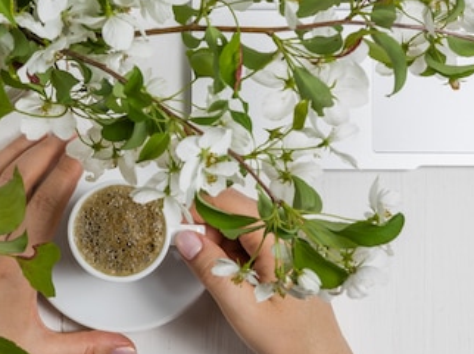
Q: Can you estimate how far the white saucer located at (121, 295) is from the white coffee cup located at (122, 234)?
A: About 0.045 metres apart.
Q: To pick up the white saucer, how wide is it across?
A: Roughly 0.100 metres.
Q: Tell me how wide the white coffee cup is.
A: Something like 0.061 metres.
